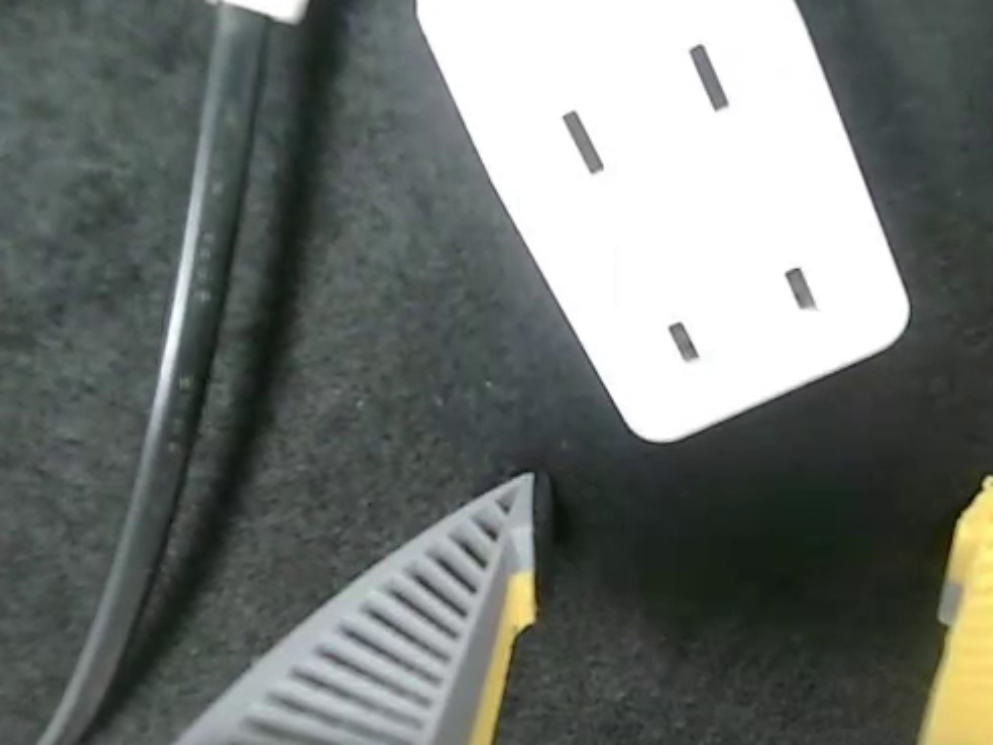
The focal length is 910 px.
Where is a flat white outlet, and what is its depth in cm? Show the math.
Pixel: (665, 192)
Endpoints: (500, 199), (817, 56)
Apparent size = sqrt((817 - 500)^2 + (199 - 56)^2) = 348 px
Actual size: about 3.0 cm
Distance from the camera = focal length * actual size / apparent size = 910 * 3.0 / 348 = 7.8 cm
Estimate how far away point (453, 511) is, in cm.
11.6
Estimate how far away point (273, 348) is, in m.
0.108
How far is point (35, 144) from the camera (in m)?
0.100
